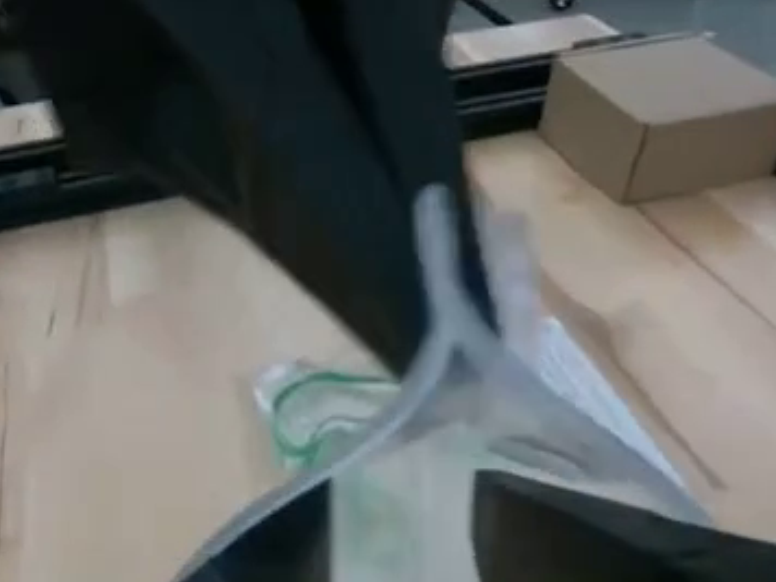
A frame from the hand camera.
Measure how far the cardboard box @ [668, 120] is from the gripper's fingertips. Approximately 36.5 cm.
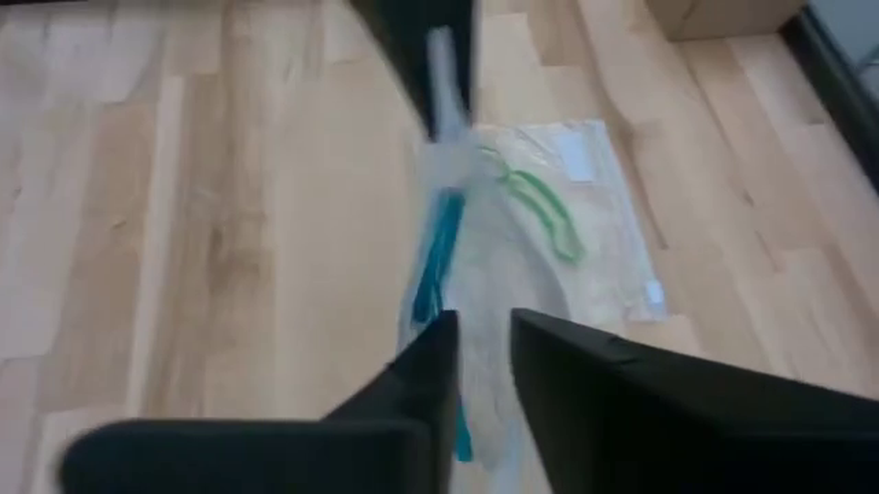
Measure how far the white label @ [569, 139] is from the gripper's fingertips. Approximately 27.3 cm.
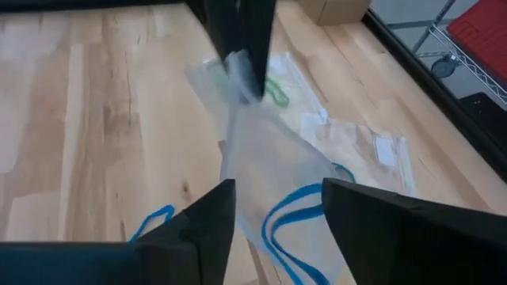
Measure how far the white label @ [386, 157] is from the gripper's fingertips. Approximately 28.8 cm.
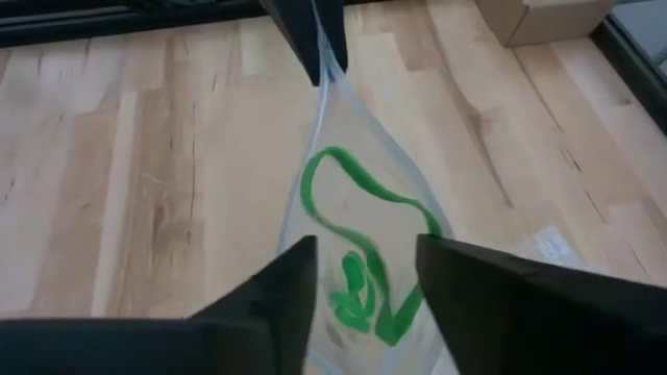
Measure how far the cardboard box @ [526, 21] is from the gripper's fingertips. Approximately 37.4 cm.
